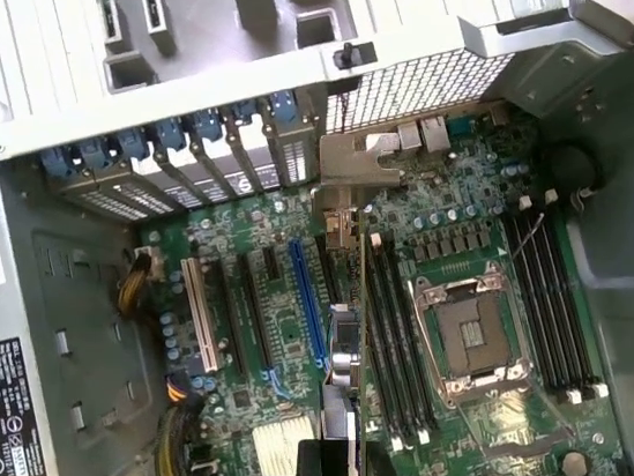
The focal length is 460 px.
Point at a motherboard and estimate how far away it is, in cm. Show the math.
Location: (483, 378)
Edges: (170, 391), (583, 296)
Size in the image = √((583 - 170)² + (391 - 296)²) = 424 px
Actual size ≈ 31.5 cm
Distance = focal length × actual size / size in the image = 460 × 31.5 / 424 = 34.2 cm
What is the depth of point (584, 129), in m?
0.304
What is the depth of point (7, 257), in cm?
20.5
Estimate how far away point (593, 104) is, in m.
0.280
